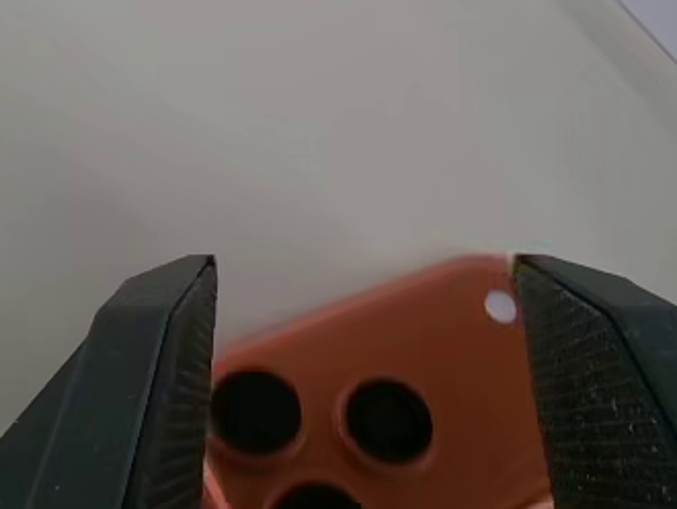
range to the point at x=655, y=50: 225 millimetres
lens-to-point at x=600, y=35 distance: 221 millimetres
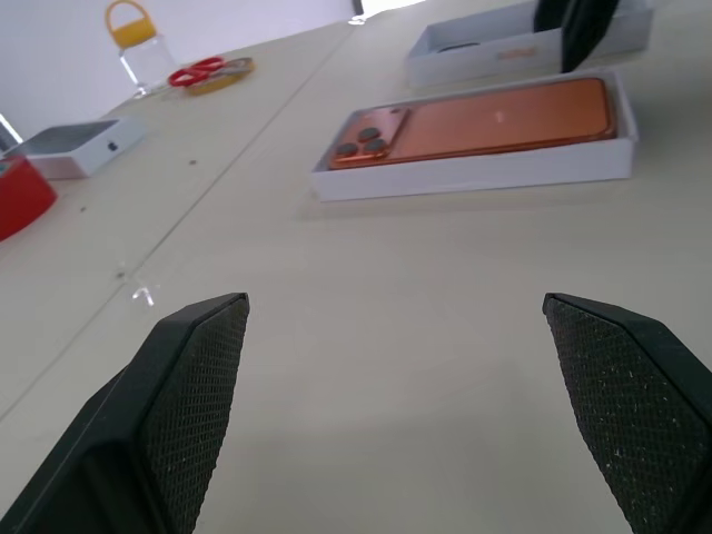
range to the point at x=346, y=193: 269 millimetres
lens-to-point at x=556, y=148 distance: 212 millimetres
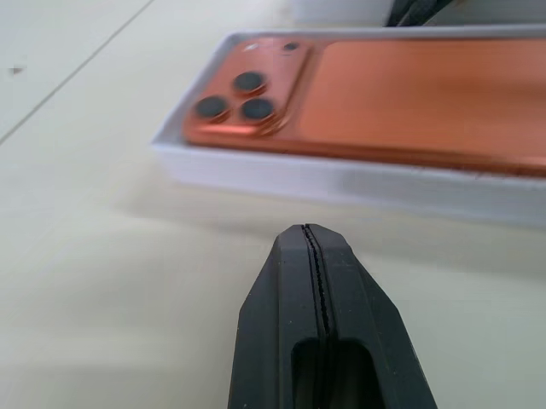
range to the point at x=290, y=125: 124 millimetres
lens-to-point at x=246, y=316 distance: 65 millimetres
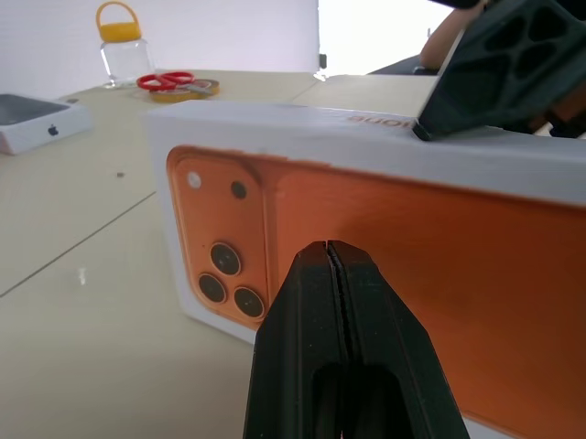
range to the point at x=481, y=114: 95 millimetres
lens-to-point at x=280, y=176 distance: 114 millimetres
